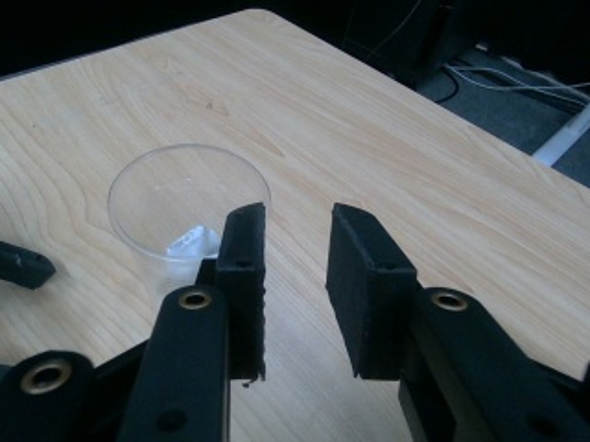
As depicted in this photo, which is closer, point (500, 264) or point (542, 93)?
point (500, 264)

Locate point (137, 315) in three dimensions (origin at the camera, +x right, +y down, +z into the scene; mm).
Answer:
(-93, 56, 229)

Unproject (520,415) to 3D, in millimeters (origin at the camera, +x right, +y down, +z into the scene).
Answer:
(27, 23, 50)

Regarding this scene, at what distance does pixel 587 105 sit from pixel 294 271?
5.557 ft

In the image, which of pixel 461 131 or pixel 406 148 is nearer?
pixel 406 148

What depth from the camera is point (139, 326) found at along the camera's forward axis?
8.86 inches

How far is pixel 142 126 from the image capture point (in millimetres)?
339

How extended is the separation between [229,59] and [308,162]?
0.176 m

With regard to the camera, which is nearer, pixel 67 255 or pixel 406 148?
pixel 67 255

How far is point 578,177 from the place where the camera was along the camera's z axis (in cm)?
144.3

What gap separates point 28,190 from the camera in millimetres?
273

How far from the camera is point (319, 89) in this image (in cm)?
42.2

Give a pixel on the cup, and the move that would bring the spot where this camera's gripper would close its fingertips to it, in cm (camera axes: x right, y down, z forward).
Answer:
[185, 212], offset (-5.8, -1.1, 10.2)

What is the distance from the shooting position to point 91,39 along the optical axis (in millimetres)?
1305

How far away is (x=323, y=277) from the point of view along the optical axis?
10.69 inches

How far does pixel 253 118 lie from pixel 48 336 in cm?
24.7

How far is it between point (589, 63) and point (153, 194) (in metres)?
2.027

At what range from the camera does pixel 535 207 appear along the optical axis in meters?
0.357
